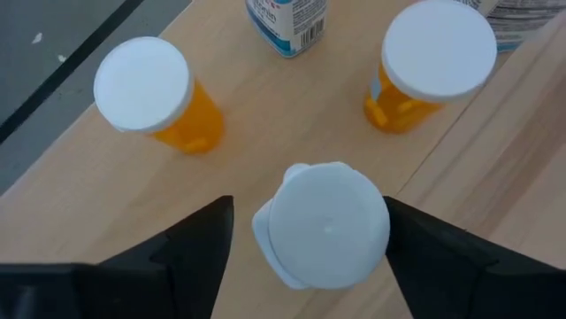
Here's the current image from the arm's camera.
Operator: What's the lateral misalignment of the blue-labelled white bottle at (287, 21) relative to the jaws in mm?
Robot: 9 mm to the left.
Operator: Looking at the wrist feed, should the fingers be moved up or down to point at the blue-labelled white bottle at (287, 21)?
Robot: Up.
